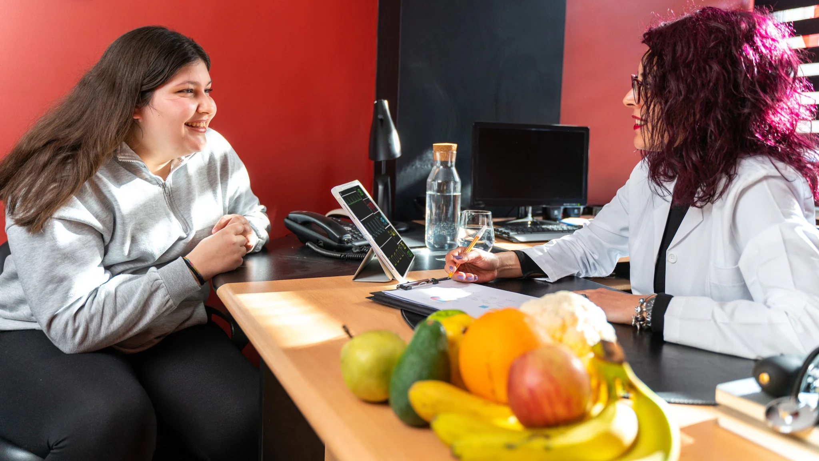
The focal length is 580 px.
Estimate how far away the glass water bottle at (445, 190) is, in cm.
194.2
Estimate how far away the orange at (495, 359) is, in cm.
59.9
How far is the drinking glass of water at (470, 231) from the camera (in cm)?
162.0
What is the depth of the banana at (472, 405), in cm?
59.3
